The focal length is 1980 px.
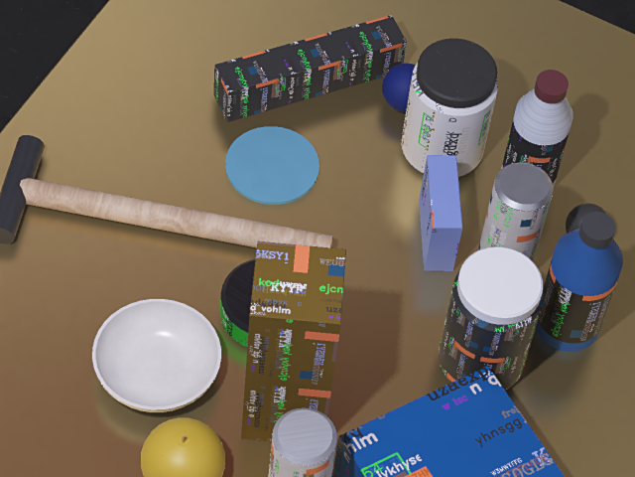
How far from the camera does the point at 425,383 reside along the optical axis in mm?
1810

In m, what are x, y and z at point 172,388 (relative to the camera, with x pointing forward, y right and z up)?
(1.786, -0.131, -0.134)

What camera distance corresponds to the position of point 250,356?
5.400 feet

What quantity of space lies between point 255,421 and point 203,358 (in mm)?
92

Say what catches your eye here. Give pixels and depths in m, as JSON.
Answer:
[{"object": "box", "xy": [308, 68], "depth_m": 1.945}]

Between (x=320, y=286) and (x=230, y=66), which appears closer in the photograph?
(x=320, y=286)

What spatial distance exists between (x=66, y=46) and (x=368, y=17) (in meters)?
1.090

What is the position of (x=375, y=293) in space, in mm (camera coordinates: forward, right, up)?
(1861, 54, -52)

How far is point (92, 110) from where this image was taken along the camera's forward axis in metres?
1.960

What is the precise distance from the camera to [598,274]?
174.2cm

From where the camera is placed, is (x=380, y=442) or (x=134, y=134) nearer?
(x=380, y=442)

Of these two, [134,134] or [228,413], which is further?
[134,134]

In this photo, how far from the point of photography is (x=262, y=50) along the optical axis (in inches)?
79.40

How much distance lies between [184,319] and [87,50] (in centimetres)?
34.5

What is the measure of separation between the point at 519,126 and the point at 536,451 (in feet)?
1.074

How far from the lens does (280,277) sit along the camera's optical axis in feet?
5.299

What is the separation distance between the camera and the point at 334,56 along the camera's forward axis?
1955 millimetres

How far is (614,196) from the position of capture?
1943 mm
